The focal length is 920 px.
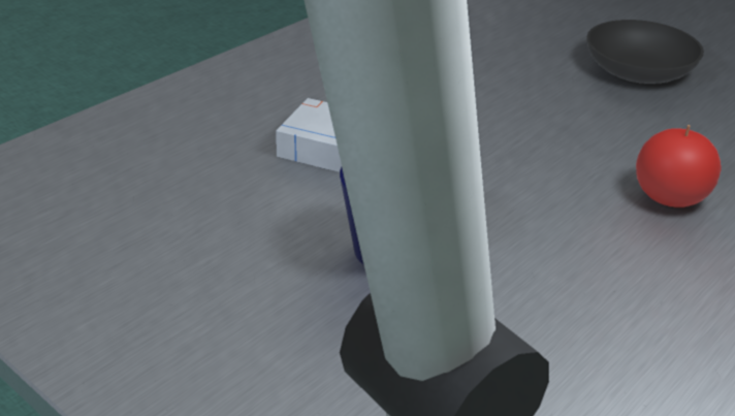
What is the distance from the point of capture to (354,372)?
1.601 ft

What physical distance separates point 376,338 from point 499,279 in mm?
282

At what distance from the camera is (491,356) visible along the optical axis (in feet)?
1.45

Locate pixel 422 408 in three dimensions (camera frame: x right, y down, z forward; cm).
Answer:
(2.7, 9.7, 44.6)

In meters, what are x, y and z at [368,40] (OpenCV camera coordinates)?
(0.000, -0.057, 0.312)

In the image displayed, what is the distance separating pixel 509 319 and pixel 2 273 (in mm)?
398

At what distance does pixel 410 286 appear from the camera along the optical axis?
39.9 cm

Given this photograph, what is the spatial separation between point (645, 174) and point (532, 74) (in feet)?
0.85

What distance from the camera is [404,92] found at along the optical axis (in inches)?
12.84

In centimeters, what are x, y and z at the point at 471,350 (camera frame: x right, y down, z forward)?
(4.9, 6.8, 43.6)

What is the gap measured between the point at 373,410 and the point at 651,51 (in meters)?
0.64

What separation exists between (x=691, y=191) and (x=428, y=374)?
1.420ft

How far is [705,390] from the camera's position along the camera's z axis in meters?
0.64

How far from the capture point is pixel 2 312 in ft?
2.26

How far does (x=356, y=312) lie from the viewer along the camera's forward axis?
482mm

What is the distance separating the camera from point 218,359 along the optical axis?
2.144 feet

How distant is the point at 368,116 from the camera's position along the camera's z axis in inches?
13.25

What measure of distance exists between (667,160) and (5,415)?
1419 mm
